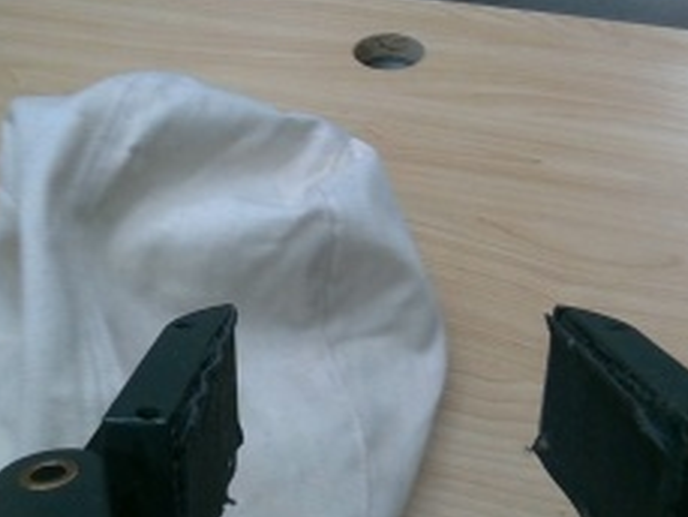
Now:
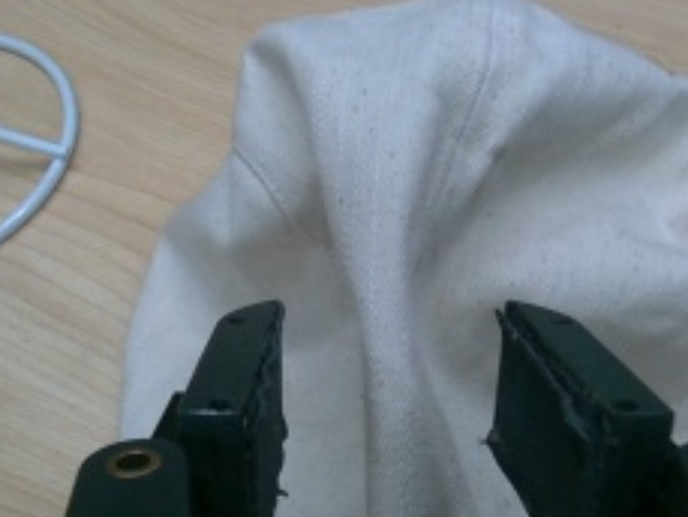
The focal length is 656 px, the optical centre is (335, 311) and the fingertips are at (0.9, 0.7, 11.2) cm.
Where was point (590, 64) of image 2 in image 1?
[205, 102]
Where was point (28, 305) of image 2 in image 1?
out of view
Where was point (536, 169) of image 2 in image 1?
[184, 168]
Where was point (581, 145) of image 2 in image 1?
[217, 153]
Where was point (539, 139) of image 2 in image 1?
[173, 145]
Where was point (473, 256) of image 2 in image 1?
[139, 220]
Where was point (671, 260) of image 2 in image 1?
[265, 208]
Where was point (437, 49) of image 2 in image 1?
[90, 93]
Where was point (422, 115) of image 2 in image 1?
[67, 124]
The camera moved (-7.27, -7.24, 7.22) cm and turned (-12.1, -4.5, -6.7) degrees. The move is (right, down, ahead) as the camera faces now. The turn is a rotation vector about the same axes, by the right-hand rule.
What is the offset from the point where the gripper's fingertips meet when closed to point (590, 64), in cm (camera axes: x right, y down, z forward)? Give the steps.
In image 1: (205, 102)
Lens distortion: small
Without the rotation = (205, 102) rotated by (12.1, 4.5, 6.7) degrees = (284, -73)
Shift in x = 284 − 590 = -306 px
Pixels from centre = 284 − 335 = -51 px
Depth = (focal length × move right − pixels from centre × move ahead) ÷ shift = (656 × (-7.27) − (-51) × 7.22) ÷ (-306) = (-4769.12 − (-368.22)) ÷ (-306) = -4400.9 ÷ (-306) = 14.4 cm
Right of the camera = (x − centre x) × depth ÷ focal length = (590 − 335) × 14.4 ÷ 656 = 5.6 cm
Down from the camera = (y − centre y) × depth ÷ focal length = (64 − 311) × 14.4 ÷ 656 = -5.4 cm
From the fingertips = (right, down, depth) − fingertips = (5.6, -5.4, 14.4) − (0.9, 0.7, 11.2) = (4.7, -6.1, 3.2) cm
Between the fingers? no
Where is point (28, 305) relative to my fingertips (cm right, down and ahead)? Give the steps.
In image 1: out of view, so can't triangulate
Depth by eye ≈ 23.3 cm
Right of the camera = (x − centre x) × depth ÷ focal length = (28 − 335) × 23.3 ÷ 656 = -10.9 cm
Down from the camera = (y − centre y) × depth ÷ focal length = (305 − 311) × 23.3 ÷ 656 = -0.2 cm
From the fingertips = (right, down, depth) − fingertips = (-10.9, -0.2, 23.3) − (0.9, 0.7, 11.2) = (-11.8, -0.9, 12.1) cm
Between the fingers? no
